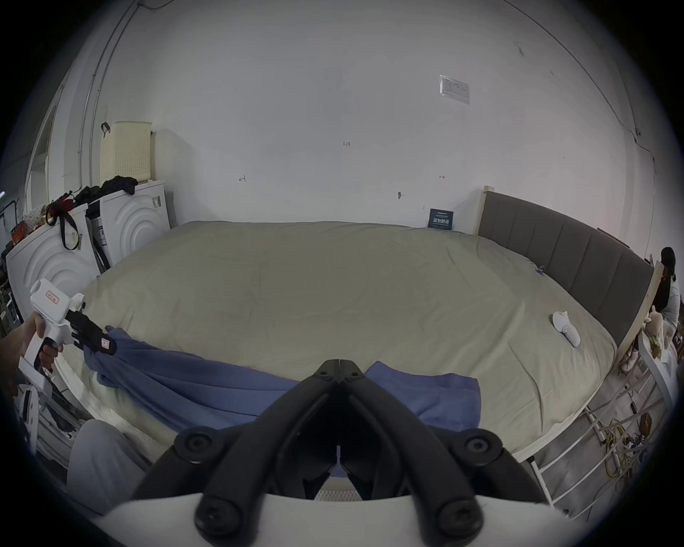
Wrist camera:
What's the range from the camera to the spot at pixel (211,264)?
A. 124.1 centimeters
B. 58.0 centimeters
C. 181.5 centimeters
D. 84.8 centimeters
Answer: B.
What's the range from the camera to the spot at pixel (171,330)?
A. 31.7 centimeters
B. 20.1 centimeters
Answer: A.
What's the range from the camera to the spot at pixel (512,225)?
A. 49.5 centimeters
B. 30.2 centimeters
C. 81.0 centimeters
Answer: C.
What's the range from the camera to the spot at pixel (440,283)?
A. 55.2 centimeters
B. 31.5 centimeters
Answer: A.
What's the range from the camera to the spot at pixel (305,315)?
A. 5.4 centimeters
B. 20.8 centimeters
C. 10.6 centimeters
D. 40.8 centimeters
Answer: D.
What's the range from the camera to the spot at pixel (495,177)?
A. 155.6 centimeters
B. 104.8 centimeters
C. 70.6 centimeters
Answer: B.
